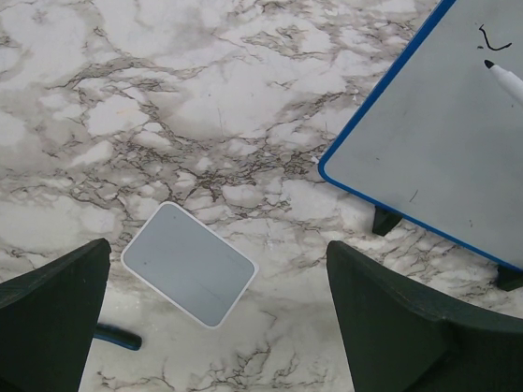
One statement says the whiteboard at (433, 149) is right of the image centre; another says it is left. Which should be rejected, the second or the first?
The second.
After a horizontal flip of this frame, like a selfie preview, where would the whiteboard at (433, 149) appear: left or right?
Left.
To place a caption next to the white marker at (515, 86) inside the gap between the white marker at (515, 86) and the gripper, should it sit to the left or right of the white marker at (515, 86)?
Left.
